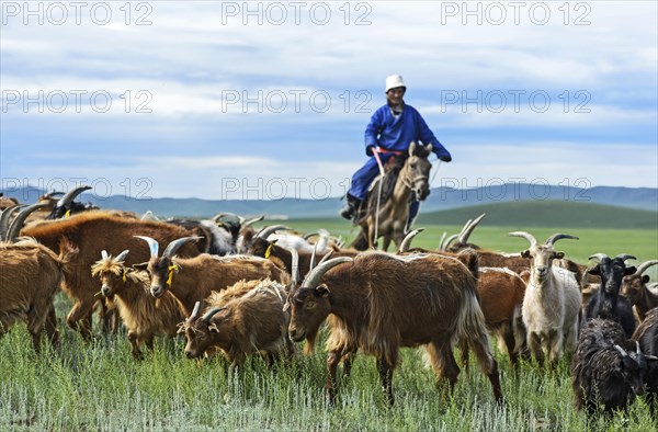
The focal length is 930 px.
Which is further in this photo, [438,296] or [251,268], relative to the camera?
[251,268]

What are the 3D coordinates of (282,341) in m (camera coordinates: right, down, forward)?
(-0.50, 1.35, 10.04)

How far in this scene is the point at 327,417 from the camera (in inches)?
321

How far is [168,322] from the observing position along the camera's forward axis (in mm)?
11094

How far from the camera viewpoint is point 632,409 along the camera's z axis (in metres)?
8.12

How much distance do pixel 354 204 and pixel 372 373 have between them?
346 inches

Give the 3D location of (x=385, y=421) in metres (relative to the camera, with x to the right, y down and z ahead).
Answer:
(0.49, 1.77, 8.02)

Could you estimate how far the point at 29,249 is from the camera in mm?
10922

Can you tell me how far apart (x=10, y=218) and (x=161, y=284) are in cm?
433

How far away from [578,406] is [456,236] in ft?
24.1

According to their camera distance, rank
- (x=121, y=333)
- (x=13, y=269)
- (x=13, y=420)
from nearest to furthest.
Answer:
(x=13, y=420), (x=13, y=269), (x=121, y=333)

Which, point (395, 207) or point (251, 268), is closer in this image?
point (251, 268)

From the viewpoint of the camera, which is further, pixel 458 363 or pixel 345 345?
pixel 458 363

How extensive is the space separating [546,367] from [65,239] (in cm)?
629

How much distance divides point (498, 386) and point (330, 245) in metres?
6.43

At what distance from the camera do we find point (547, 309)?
11.0 metres

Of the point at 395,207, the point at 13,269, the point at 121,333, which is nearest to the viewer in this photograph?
the point at 13,269

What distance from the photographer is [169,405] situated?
8.67 m

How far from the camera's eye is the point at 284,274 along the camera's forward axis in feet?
39.1

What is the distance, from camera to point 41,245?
36.4 feet

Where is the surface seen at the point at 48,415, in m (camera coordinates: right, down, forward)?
(-2.47, 1.76, 8.23)

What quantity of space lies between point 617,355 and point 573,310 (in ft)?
10.7

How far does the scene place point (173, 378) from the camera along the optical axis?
9.24 m
